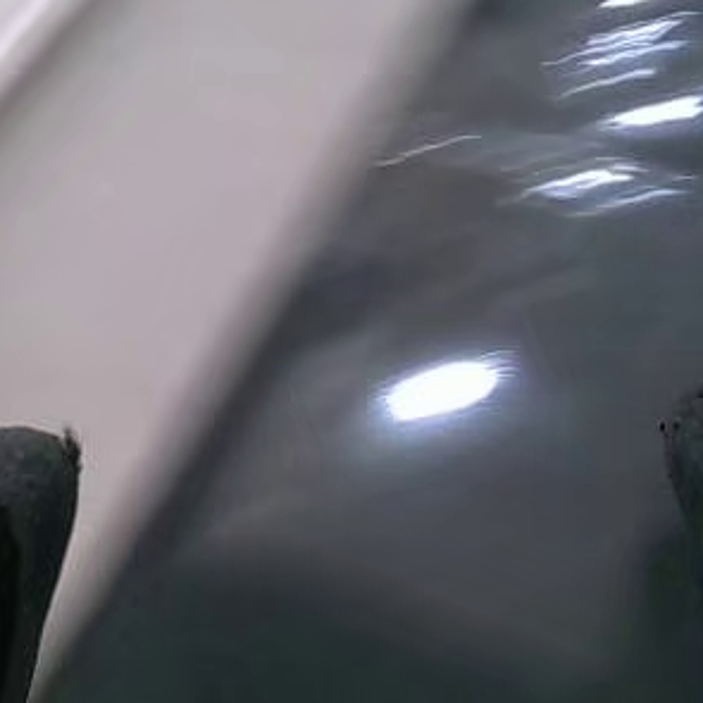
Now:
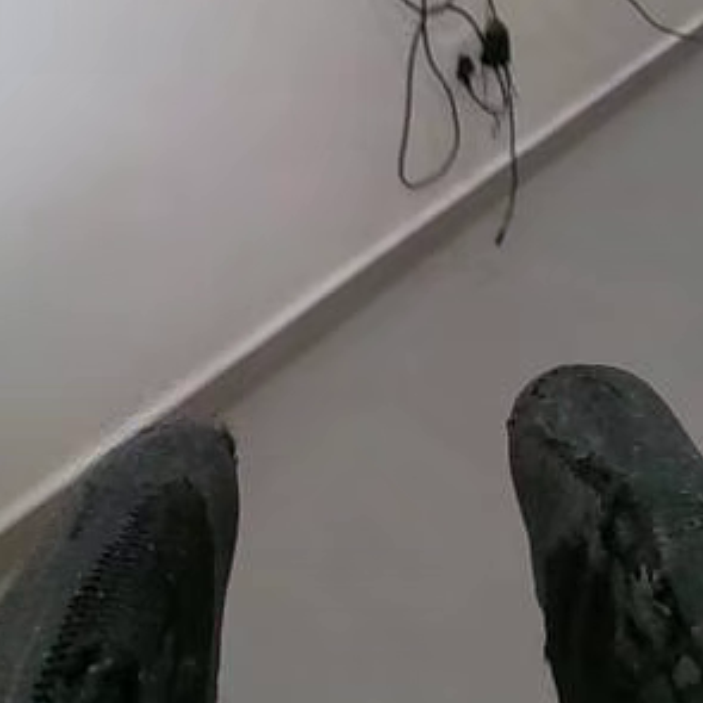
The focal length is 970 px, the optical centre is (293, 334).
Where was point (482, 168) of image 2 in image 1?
out of view
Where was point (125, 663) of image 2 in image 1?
on the gripper
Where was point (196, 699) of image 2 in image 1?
on the gripper
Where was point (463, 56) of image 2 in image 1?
out of view
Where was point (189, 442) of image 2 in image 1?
on the gripper
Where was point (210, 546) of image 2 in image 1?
on the gripper
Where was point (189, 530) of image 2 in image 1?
on the gripper
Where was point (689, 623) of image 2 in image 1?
on the gripper
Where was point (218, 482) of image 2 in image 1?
on the gripper
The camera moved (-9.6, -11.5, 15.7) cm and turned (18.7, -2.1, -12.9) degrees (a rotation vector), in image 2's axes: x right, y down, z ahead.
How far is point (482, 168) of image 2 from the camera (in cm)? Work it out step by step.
Same point in image 1: out of view, so can't triangulate
Estimated depth ~ 158.2 cm
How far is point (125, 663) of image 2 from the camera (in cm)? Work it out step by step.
Same point in image 1: it moves with the camera, so can't triangulate
Estimated depth ~ 6.4 cm
